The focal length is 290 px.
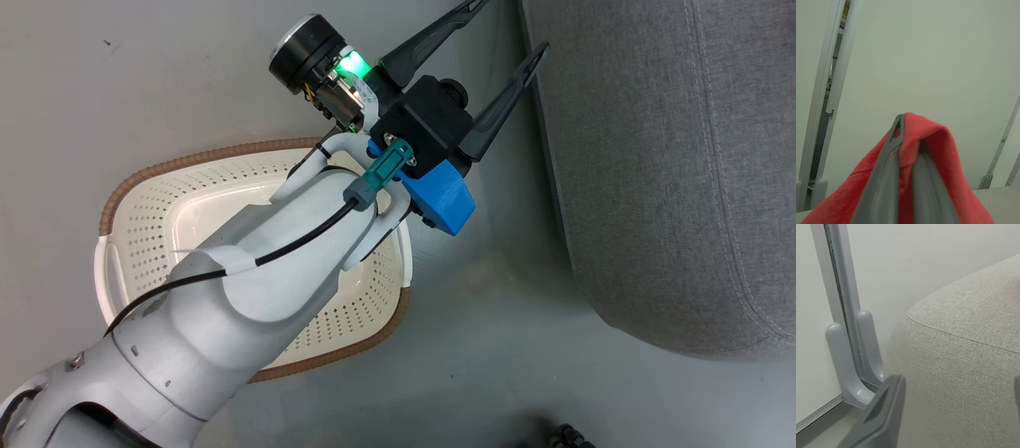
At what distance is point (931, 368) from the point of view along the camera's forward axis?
342mm

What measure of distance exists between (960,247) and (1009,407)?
2.370 ft

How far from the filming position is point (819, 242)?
563 mm

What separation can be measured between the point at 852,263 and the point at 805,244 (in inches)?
4.18

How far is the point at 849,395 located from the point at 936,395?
378 millimetres

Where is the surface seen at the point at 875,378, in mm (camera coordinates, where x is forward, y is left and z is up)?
(714, 75, -104)

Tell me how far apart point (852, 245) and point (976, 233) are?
19.53 inches

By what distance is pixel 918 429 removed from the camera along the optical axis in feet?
1.281

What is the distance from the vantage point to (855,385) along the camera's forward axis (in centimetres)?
68.5

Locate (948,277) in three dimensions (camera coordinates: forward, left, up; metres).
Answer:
(0.896, -0.126, 0.182)

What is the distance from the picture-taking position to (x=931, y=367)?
342 mm

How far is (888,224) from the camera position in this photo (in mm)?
671

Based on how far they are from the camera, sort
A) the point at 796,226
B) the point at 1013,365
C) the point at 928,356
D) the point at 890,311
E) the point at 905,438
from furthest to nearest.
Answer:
1. the point at 890,311
2. the point at 796,226
3. the point at 905,438
4. the point at 928,356
5. the point at 1013,365

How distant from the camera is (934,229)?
30.95 inches

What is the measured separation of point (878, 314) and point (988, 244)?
21.84 inches

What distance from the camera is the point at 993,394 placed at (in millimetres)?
284

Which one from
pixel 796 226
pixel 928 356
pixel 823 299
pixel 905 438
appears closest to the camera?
pixel 928 356

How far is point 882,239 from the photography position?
669 mm

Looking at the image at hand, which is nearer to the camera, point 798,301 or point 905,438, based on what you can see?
point 905,438

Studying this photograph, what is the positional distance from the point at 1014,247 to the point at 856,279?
84.9cm

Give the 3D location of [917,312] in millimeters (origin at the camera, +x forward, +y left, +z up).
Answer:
(399, -14, 31)

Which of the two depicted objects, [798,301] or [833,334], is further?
[833,334]
